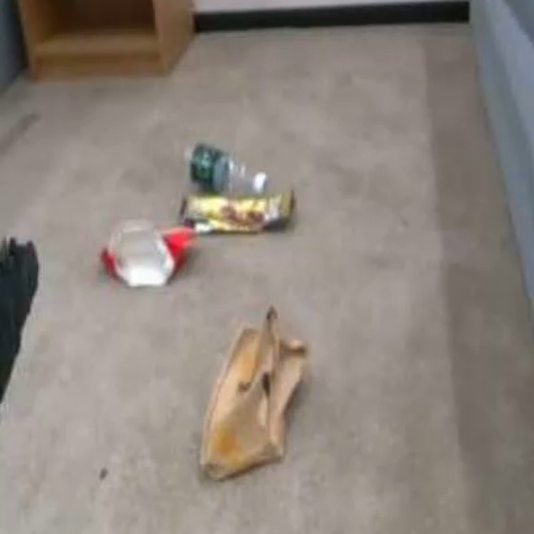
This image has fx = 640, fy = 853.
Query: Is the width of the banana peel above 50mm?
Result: Yes.
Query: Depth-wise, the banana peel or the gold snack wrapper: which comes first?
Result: Comparing the banana peel and the gold snack wrapper, the smaller distance from the camera belongs to the banana peel.
